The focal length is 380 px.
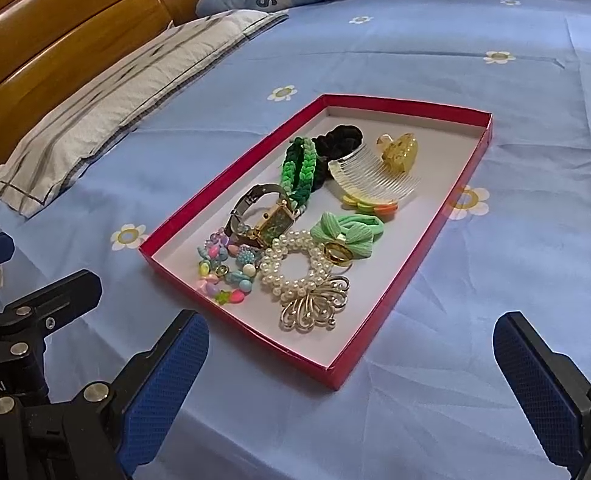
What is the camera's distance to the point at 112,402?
74 millimetres

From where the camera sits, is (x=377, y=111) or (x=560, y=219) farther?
(x=377, y=111)

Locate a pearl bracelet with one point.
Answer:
(292, 266)

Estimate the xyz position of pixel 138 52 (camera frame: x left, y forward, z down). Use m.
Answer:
(0.454, 0.879, -0.502)

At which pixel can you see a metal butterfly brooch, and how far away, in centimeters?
(316, 309), 24.7 centimeters

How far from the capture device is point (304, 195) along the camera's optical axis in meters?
0.32

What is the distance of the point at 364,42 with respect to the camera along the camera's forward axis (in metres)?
0.58

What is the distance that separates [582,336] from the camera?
0.17 meters

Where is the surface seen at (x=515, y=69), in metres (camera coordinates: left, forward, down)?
(-0.284, 0.392, -0.222)

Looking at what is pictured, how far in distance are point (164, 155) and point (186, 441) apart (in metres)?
0.40

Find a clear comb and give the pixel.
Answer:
(371, 175)

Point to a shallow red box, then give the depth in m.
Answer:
(231, 172), 0.367 m

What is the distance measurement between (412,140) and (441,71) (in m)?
0.20

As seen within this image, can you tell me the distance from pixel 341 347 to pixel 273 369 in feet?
0.15

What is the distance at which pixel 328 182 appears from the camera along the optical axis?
0.35 metres

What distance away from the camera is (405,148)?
0.31 m

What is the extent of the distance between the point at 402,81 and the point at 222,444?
1.485 feet

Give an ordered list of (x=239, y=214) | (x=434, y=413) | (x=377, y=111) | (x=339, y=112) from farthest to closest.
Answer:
(x=339, y=112) → (x=377, y=111) → (x=239, y=214) → (x=434, y=413)

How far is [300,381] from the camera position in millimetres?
215

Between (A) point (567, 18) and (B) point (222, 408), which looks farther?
(A) point (567, 18)

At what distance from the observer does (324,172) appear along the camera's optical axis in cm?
34.1
